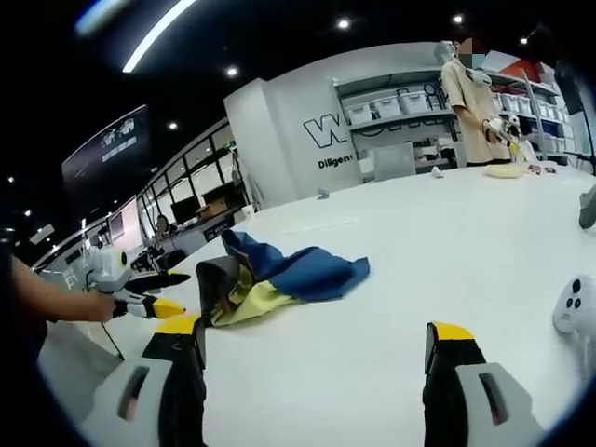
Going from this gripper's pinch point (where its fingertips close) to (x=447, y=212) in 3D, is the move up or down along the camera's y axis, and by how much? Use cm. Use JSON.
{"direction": "up", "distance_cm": 10.9}

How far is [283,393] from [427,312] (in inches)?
7.20

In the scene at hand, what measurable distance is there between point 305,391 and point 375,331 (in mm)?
101

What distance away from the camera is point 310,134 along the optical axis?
8.582 ft

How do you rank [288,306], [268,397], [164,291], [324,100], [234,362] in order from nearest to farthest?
[268,397] → [234,362] → [288,306] → [164,291] → [324,100]

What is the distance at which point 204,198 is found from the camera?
3.83 m

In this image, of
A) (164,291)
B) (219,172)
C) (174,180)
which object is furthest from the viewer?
(174,180)

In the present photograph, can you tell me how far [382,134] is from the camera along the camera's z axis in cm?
233.7

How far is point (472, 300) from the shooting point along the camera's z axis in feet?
0.55

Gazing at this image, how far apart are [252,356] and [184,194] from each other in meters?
5.28

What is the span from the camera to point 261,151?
2637 millimetres

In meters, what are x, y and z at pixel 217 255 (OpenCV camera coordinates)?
(-0.342, 0.080, 0.672)

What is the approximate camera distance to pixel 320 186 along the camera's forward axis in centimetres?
288.1

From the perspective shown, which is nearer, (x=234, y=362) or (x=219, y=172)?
(x=234, y=362)

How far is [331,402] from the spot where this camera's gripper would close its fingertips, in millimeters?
97

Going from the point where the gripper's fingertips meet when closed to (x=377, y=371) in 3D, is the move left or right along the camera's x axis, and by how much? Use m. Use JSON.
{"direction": "right", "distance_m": 0.053}

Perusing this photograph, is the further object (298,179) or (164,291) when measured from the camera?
(298,179)

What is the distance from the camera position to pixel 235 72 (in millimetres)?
1823

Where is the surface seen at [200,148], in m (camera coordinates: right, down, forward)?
(-2.471, -1.940, 3.665)

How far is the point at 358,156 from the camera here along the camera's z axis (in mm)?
2552

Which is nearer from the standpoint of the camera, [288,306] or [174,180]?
[288,306]

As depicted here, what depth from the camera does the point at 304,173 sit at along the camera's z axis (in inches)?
113.04

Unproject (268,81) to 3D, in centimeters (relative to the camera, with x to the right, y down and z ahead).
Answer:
(-66.3, -246.2, 242.4)

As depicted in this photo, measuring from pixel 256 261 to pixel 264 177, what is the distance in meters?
2.69

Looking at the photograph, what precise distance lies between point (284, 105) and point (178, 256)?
2.74m

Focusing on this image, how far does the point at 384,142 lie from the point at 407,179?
180.7 centimetres

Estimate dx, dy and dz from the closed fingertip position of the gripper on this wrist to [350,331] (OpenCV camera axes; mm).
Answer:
(37, 60, 80)
